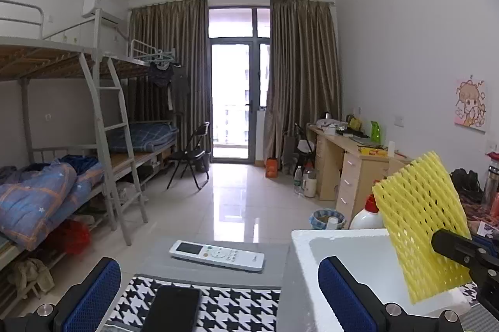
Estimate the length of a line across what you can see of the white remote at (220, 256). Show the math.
Real size: about 19.4 cm
Edges: (170, 248), (263, 263)
Apparent size = sqrt((263 - 170)^2 + (263 - 248)^2) = 94 px
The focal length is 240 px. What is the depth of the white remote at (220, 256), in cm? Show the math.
Depth = focal length * real size / apparent size = 240 * 19.4 / 94 = 49.5 cm
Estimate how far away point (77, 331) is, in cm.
6.3
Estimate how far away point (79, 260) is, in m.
1.506
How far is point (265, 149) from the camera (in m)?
3.605
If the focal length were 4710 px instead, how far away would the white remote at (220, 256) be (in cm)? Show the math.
Depth = focal length * real size / apparent size = 4710 * 19.4 / 94 = 972.1 cm
